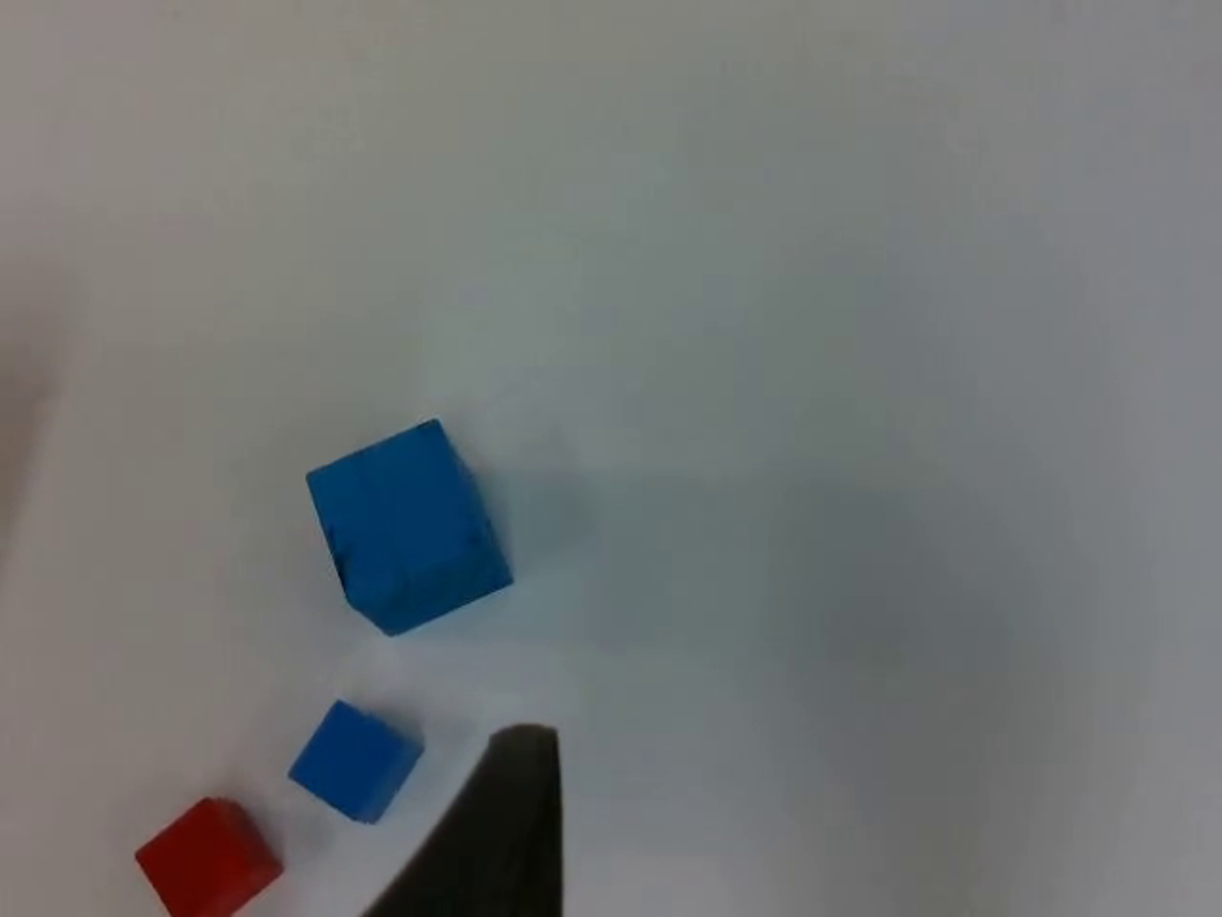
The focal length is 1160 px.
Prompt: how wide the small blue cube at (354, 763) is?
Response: 3.4 cm.

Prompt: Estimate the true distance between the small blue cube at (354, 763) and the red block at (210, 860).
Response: 5.3 cm.

